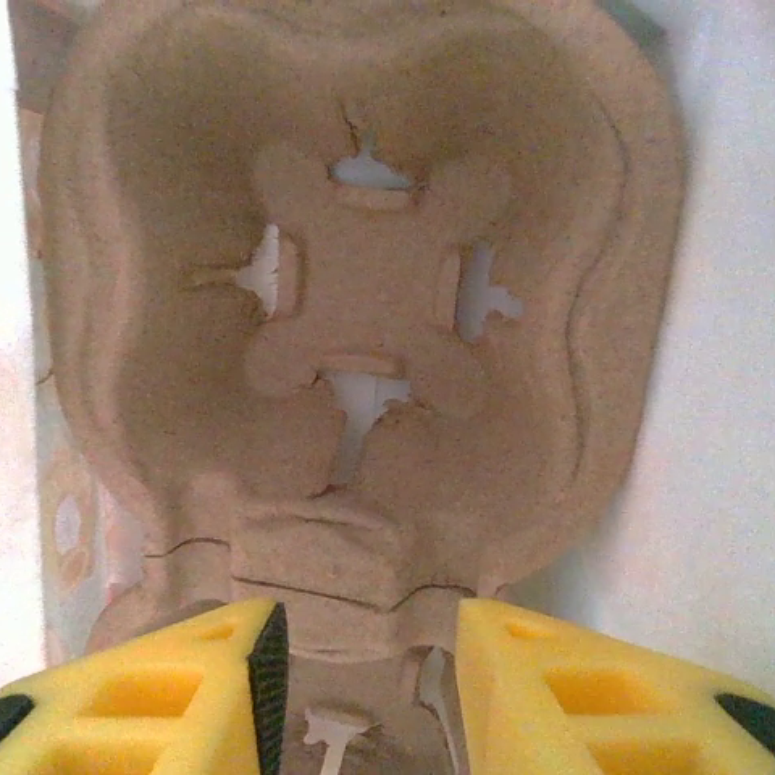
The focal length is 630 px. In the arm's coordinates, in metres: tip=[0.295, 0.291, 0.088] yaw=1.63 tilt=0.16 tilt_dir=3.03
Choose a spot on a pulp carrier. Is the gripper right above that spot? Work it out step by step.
Pulp carrier: at (373, 323)
Spot straight below the gripper: (358, 441)
Offset right in the picture ≈ 0.004 m
Offset up in the picture ≈ 0.031 m
Picture right, in the arm's axes = (cos(yaw), sin(yaw)) = (cos(1.63), sin(1.63)) = (-0.059, 0.998)
Picture up, in the arm's axes = (-sin(yaw), cos(yaw)) = (-0.998, -0.059)
Move = offset right * picture right + offset up * picture up = 0.004 * (-0.059, 0.998) + 0.031 * (-0.998, -0.059) = (-0.031, 0.002) m
New position = tip + move = (0.295, 0.291) + (-0.031, 0.002) = (0.264, 0.293) m
Distance to move = sqrt((-0.031)^2 + 0.002^2) = 0.031 m
Lined up (within 0.02 m)? 0.031 >= 0.02, so no
